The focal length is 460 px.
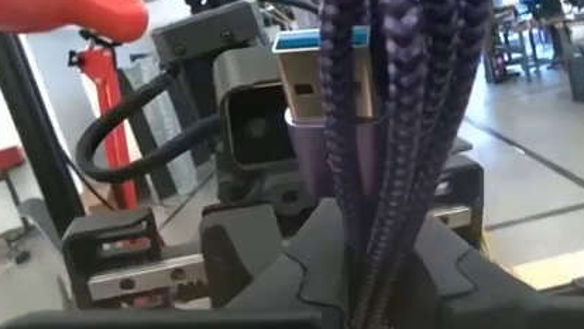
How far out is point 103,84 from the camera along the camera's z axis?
520 millimetres

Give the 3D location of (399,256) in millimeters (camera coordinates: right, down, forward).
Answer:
(18, 15, 77)

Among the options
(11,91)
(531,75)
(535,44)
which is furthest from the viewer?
(531,75)

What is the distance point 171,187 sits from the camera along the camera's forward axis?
5566 millimetres

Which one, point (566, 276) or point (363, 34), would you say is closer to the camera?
point (363, 34)

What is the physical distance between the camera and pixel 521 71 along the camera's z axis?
231.22 inches

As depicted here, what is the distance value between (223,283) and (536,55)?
6340 mm

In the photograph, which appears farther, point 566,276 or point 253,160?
point 566,276

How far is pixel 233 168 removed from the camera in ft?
0.71

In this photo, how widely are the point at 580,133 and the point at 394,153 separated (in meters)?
4.55

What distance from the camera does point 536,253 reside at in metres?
2.38

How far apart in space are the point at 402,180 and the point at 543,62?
6.54 metres

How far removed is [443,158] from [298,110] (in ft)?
0.09

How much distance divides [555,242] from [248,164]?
8.798ft

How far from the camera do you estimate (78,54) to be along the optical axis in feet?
1.67

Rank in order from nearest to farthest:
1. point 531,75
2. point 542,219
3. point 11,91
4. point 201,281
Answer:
point 201,281 < point 11,91 < point 542,219 < point 531,75

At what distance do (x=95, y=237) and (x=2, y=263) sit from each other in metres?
5.73

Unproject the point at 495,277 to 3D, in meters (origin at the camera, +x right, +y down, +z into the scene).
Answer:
(0.030, 0.016, 0.065)

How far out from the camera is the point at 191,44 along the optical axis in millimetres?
245

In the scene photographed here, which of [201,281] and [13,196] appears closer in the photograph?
[201,281]

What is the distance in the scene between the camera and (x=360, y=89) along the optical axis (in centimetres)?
7.0

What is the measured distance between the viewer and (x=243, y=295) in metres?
0.06

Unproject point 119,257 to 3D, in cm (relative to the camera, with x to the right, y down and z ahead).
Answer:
(-7.3, 3.9, 19.9)
